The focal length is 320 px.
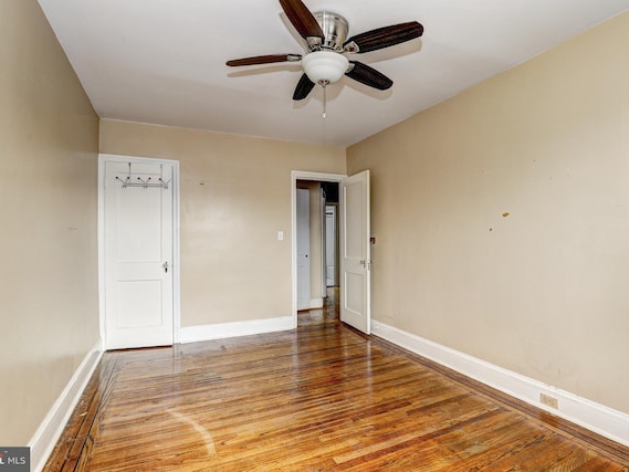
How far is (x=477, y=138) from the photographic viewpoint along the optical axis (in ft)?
9.40

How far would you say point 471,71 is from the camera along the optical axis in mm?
2639

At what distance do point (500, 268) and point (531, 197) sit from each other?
2.00ft

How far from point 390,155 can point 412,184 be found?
1.80ft

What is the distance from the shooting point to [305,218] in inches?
221

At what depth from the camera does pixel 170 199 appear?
3.82m

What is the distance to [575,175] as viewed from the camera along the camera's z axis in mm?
2207

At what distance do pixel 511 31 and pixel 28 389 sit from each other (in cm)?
355

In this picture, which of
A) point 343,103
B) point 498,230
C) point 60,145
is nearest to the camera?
point 60,145

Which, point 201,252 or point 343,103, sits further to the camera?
point 201,252

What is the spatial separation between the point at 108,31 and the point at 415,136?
2.87 metres

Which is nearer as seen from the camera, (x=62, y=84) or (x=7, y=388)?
(x=7, y=388)

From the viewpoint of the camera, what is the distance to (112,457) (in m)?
1.83

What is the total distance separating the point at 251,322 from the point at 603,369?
3404 mm

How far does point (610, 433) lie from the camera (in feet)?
6.61

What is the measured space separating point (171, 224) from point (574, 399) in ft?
13.2

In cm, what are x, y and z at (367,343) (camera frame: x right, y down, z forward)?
(62, 127, 380)

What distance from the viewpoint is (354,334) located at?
13.6 ft

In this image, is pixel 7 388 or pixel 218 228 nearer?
pixel 7 388

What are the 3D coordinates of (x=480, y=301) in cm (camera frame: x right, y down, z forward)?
(145, 57, 285)

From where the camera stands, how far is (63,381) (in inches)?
86.0

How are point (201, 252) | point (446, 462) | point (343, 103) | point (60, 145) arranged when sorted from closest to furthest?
1. point (446, 462)
2. point (60, 145)
3. point (343, 103)
4. point (201, 252)

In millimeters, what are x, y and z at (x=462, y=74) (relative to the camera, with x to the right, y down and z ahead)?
(1225, -1338, 2684)
